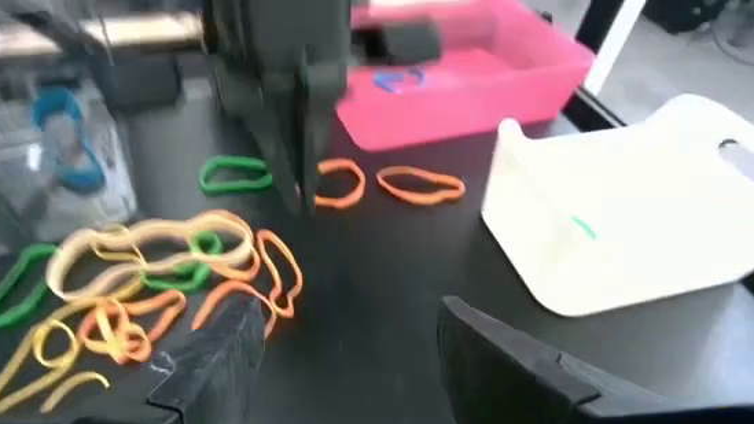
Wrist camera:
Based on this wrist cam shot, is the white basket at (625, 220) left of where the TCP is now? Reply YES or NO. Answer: NO.
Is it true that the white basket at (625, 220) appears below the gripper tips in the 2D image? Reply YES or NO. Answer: NO.
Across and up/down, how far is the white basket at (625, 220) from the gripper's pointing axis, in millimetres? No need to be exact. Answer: 251 to the right, 57 down
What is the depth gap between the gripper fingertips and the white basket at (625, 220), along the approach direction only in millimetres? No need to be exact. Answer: 261
